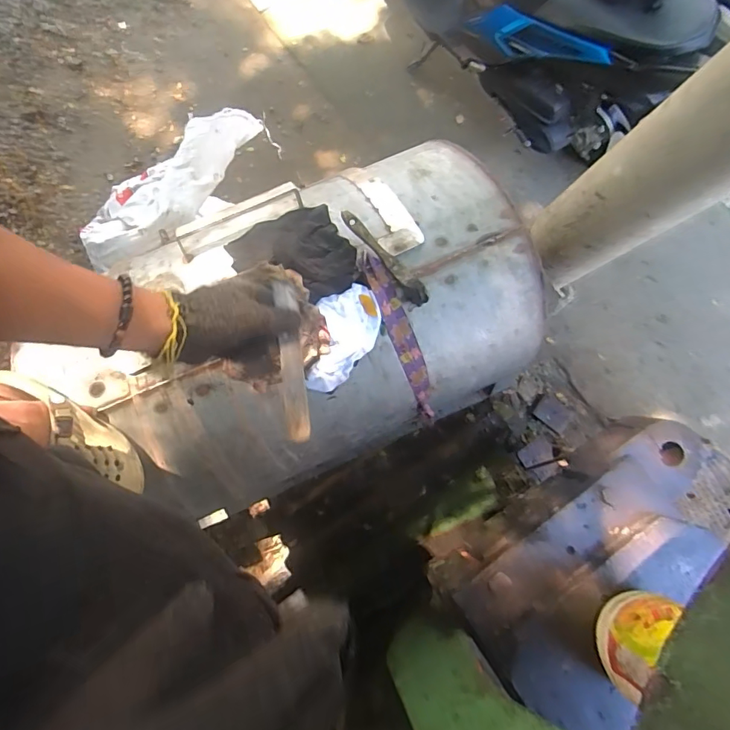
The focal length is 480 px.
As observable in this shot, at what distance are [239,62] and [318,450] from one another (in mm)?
2183

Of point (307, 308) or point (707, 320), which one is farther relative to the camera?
point (707, 320)

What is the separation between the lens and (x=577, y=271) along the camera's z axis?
116.4 cm

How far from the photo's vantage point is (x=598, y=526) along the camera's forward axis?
90.2cm

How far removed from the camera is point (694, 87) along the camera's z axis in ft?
2.255

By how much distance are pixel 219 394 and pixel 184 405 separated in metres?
0.052

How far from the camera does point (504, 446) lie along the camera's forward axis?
1.641 m

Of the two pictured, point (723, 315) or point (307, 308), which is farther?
point (723, 315)

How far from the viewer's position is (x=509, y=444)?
164.4cm

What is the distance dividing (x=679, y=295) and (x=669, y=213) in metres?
1.463

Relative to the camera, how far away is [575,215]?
0.927 m

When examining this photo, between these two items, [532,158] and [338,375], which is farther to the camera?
[532,158]

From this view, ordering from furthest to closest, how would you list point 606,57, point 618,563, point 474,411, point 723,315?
point 723,315, point 474,411, point 606,57, point 618,563

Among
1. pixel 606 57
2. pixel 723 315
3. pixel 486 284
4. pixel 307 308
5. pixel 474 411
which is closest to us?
pixel 307 308

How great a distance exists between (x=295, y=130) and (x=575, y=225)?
1657 mm

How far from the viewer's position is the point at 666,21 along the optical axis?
1257 mm

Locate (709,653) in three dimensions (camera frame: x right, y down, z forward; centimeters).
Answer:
(18.5, 15.5, 30.9)

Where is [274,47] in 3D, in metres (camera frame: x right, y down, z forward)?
(-0.454, -1.583, 2.167)

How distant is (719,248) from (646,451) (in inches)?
63.54

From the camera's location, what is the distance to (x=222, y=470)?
72.4 centimetres

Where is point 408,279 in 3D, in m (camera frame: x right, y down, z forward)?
(0.062, -0.130, 0.717)

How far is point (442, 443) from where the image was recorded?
1.727 meters

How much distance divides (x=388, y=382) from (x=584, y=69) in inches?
59.34
